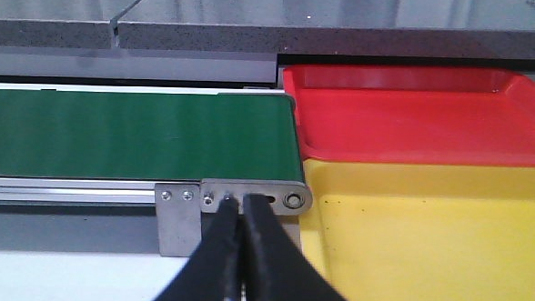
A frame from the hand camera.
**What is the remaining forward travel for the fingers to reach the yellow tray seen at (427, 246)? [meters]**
Approx. 0.202 meters.

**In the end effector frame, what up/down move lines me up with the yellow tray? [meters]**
Target offset 0.158 meters down.

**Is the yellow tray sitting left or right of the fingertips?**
It's right for the yellow tray.

